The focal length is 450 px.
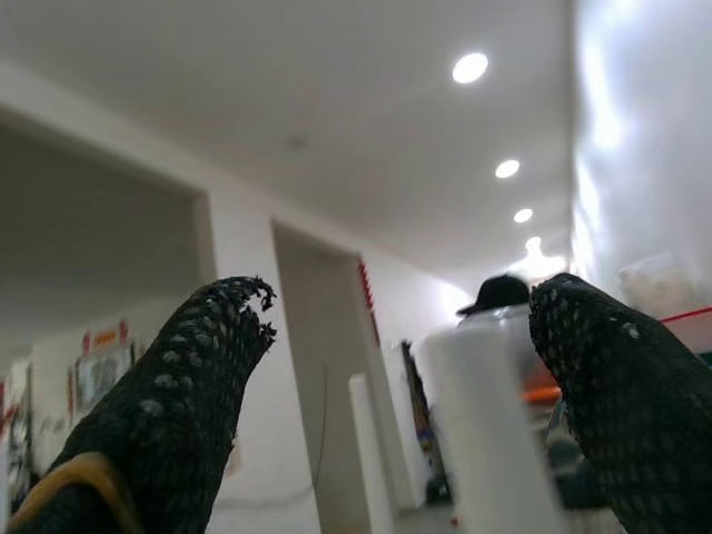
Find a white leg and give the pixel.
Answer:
[490, 435]

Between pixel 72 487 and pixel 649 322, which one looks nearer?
pixel 72 487

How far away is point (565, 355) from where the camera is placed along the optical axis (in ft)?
0.260

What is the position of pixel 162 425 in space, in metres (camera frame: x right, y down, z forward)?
(-0.024, 0.021, 0.058)

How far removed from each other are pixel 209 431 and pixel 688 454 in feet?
0.208

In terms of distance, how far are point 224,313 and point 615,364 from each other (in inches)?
2.53

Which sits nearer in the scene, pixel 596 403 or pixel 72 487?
pixel 72 487

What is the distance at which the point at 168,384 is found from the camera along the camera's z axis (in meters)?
0.061

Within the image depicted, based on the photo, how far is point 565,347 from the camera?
3.12 inches

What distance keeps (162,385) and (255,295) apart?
28 millimetres

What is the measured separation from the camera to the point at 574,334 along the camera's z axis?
0.255ft

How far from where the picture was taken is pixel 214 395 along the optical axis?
0.066 metres

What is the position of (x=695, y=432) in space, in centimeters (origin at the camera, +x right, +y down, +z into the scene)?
(4.4, 2.2, 5.7)

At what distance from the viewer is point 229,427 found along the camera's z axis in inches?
2.72

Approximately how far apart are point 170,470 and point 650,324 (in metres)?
0.073

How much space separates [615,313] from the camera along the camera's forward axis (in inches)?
2.87

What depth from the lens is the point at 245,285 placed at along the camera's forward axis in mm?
87
